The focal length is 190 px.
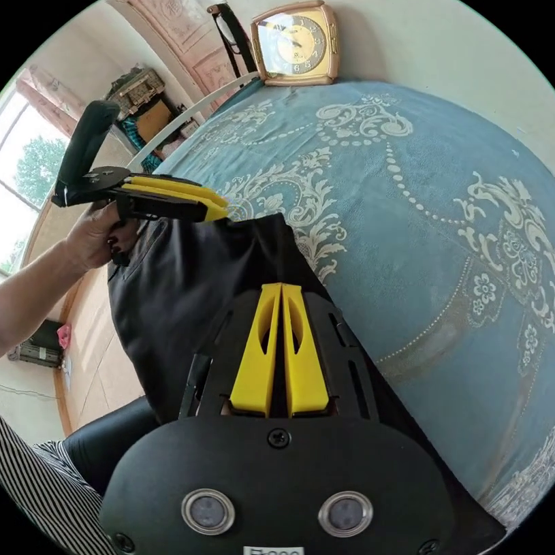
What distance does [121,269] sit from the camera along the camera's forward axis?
322 mm

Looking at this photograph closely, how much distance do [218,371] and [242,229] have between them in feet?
0.716

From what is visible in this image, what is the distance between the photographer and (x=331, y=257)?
0.230m

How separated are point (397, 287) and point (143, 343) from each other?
36.1cm

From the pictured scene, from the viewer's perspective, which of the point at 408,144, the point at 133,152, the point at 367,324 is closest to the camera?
the point at 367,324

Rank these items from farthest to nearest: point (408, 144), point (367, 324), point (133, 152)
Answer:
point (133, 152) > point (408, 144) > point (367, 324)

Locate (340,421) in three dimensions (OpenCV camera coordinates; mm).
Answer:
(19, 42, 45)

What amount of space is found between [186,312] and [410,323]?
0.281 m

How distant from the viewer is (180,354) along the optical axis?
22.7cm

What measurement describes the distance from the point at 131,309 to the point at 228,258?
207mm

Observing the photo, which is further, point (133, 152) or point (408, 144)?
point (133, 152)

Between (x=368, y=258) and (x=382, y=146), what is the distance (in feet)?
0.778

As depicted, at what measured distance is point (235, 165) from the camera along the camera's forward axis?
0.386 metres

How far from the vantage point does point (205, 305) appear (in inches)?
9.63

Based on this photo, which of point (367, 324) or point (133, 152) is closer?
point (367, 324)

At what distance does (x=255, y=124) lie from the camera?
0.445 meters

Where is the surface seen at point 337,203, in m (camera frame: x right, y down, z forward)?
(0.086, -0.108, 0.257)

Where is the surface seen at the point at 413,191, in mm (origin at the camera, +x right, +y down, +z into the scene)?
(196, -129, 221)

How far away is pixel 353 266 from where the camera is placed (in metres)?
0.216

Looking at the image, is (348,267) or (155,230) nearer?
(348,267)

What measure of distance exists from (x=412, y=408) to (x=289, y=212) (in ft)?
0.975

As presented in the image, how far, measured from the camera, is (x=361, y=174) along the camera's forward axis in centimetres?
26.2

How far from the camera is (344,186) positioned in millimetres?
263
